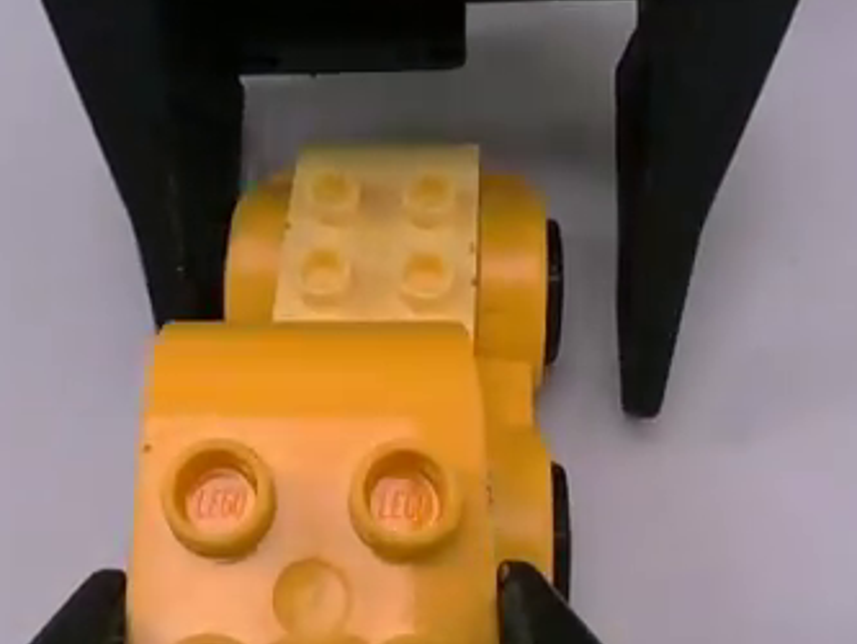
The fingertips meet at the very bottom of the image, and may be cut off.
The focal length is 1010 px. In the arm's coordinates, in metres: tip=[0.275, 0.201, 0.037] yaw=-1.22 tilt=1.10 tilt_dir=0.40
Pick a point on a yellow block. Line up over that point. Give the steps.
Yellow block: at (310, 593)
Spot straight below the gripper: (309, 624)
Gap right in the picture ≈ 0.001 m
Gap up in the picture ≈ 0.000 m
Picture right, in the arm's axes = (cos(yaw), sin(yaw)) = (cos(-1.22), sin(-1.22)) = (0.344, -0.939)
Picture up, in the arm's axes = (-sin(yaw), cos(yaw)) = (0.939, 0.344)
Move = gap right × picture right + gap up × picture up = 0.001 × (0.344, -0.939) + 0.000 × (0.939, 0.344) = (0.000, -0.001) m
Target = tip + move = (0.275, 0.201) + (0.000, -0.001) = (0.275, 0.200) m
Length of the move = √(0.000² + (-0.001)²) = 0.001 m
Lined up already (within 0.02 m)? 0.001 < 0.02, so yes
